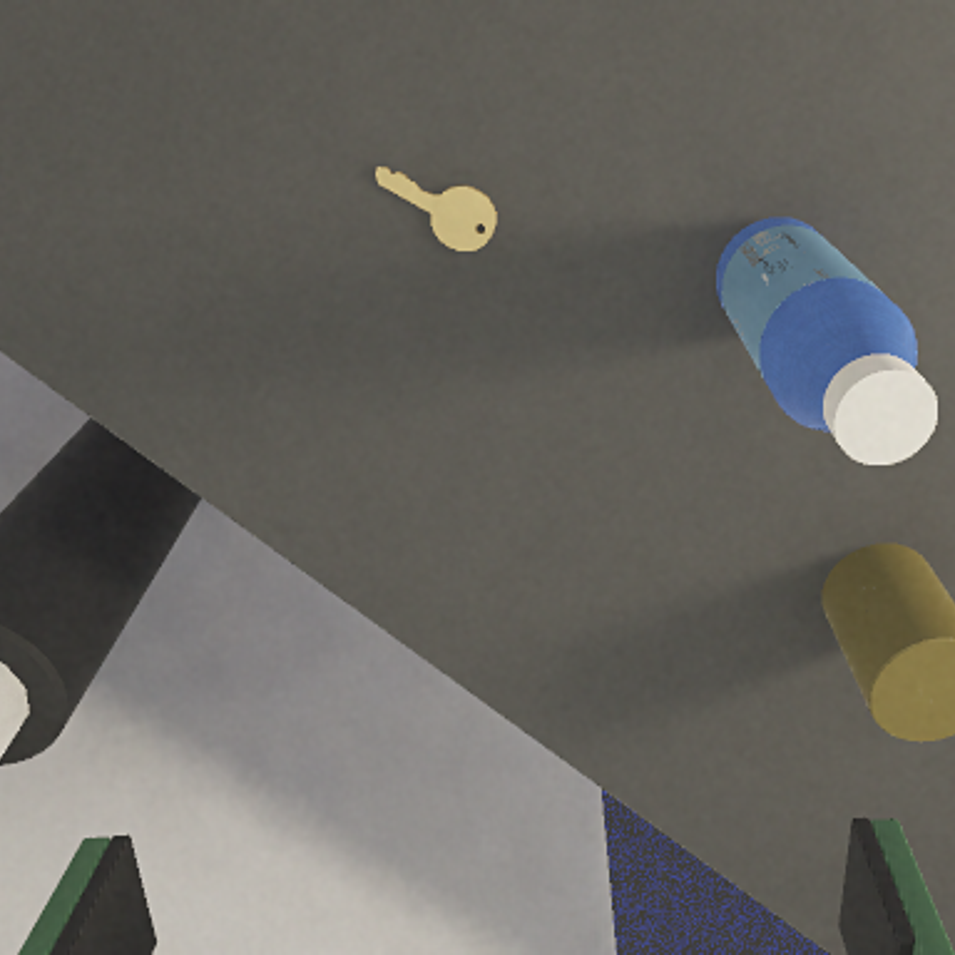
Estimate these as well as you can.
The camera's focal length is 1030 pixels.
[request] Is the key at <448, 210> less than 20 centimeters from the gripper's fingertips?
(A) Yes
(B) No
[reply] B
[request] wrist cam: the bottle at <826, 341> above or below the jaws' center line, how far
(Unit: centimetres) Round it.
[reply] up: 1 centimeter
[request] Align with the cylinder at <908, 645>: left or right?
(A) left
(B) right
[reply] B
